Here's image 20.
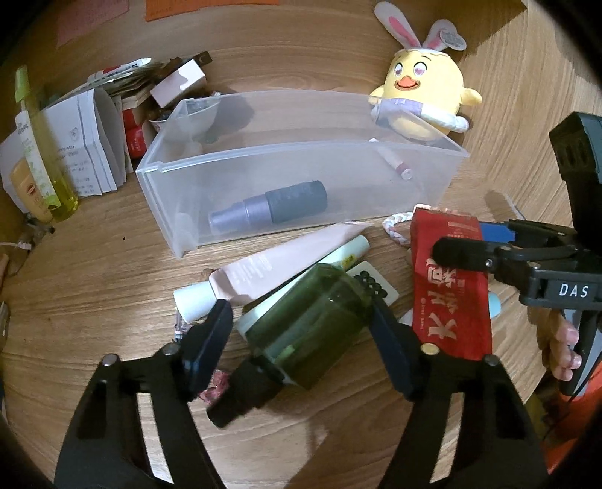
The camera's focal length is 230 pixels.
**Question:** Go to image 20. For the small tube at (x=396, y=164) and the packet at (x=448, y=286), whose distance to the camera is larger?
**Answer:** The small tube

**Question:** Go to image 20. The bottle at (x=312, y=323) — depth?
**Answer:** 9.7 cm

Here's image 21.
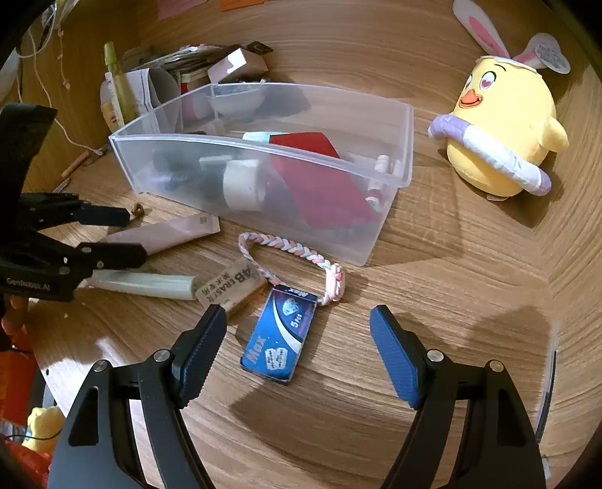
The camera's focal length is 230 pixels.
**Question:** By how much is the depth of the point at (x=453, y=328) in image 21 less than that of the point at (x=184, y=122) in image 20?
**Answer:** 7.1 cm

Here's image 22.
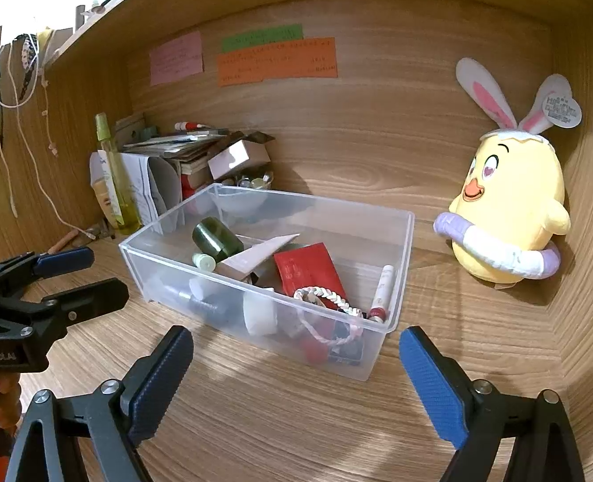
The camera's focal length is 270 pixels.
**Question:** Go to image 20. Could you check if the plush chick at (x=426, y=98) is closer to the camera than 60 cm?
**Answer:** Yes

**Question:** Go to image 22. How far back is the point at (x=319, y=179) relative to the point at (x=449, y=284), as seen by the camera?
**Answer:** 15.8 cm

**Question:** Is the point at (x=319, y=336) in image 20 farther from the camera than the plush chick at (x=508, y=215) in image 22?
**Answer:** No

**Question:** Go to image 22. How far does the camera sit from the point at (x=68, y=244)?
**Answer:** 40.8 cm

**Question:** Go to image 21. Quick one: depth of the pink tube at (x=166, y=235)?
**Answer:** 15.6 cm

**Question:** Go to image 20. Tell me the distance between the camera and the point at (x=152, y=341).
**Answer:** 11.4 cm

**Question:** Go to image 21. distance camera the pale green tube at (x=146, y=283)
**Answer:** 12.7 cm

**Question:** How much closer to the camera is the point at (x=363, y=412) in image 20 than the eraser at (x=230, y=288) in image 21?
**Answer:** 3.3 cm

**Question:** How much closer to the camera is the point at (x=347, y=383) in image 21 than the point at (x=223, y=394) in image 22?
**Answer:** 7.9 cm

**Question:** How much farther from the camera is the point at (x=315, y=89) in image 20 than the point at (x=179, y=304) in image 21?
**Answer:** 21.1 cm

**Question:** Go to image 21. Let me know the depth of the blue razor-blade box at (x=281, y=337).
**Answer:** 11.5 cm

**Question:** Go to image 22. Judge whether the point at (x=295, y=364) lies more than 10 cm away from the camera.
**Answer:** Yes

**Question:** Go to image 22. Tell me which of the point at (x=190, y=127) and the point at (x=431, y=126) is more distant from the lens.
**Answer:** The point at (x=190, y=127)

